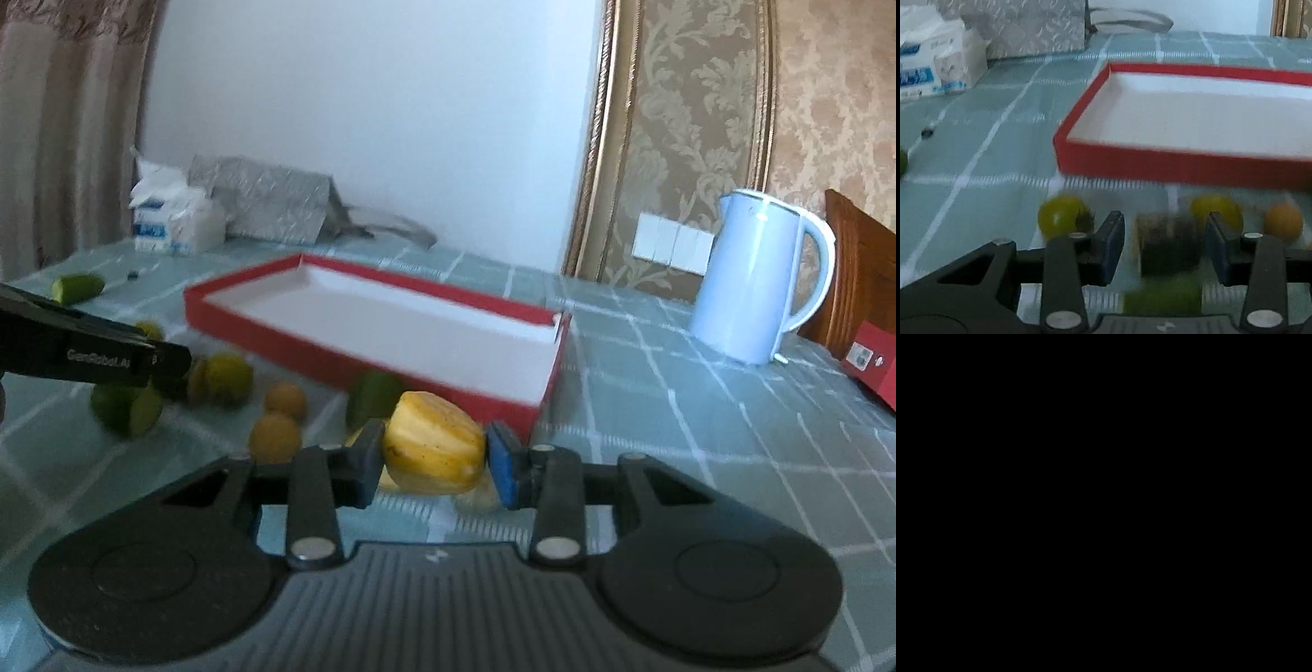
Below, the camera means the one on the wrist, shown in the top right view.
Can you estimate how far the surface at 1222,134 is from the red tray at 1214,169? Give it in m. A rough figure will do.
0.09m.
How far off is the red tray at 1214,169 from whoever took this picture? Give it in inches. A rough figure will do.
9in.
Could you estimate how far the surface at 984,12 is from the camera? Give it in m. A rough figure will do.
0.50m.
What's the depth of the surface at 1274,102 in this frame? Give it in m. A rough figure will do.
0.35m.
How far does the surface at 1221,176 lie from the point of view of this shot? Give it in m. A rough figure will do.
0.24m.
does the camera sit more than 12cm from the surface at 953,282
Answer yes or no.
No.
